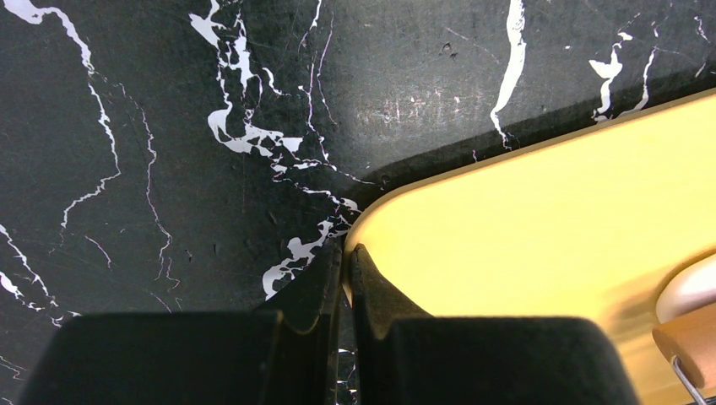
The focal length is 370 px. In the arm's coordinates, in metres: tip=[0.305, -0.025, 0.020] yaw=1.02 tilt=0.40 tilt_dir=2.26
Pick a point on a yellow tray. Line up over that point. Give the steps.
Yellow tray: pixel (553, 231)
Where the gripper would land: (344, 246)
Offset right in the image ≈ 0.092 m
Offset up in the image ≈ 0.000 m
Image right, in the arm's axes = (cos(yaw), sin(yaw)) = (cos(1.02), sin(1.02)) = (0.523, 0.852)
Image up, in the arm's axes = (-sin(yaw), cos(yaw)) = (-0.852, 0.523)
Move = offset right × image right + offset up × image up = 0.092 × (0.523, 0.852) + 0.000 × (-0.852, 0.523) = (0.048, 0.078) m
Target = tip + move = (0.305, -0.025) + (0.048, 0.078) = (0.353, 0.053) m
Distance to move = √(0.048² + 0.078²) = 0.092 m
Lined up already (within 0.02 m)? 0.092 ≥ 0.02, so no
